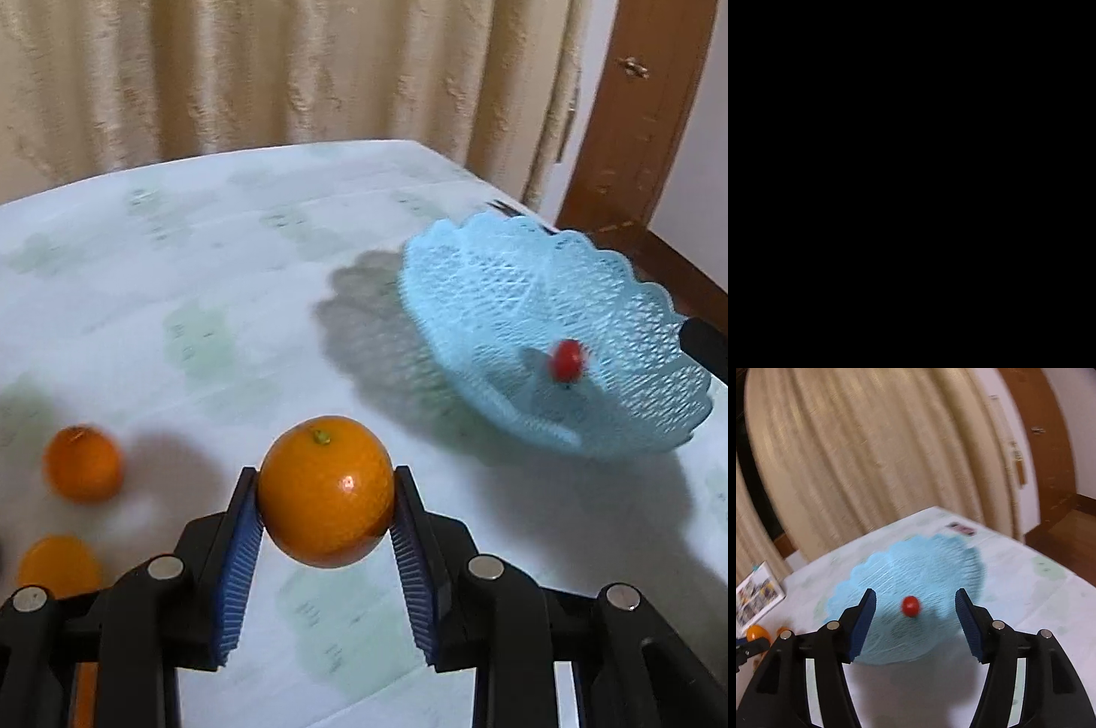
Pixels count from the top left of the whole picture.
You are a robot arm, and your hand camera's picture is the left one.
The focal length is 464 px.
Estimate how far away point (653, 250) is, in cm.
201.1
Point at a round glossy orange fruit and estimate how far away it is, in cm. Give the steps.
Pixel: (327, 490)
Opposite edges: (257, 495), (394, 489)
Apparent size = √((394 - 257)² + (495 - 489)²) = 137 px
Physical size ≈ 3.2 cm
Depth = focal length · physical size / apparent size = 464 · 3.2 / 137 = 10.8 cm
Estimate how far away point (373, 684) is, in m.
0.154
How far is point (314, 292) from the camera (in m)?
0.326
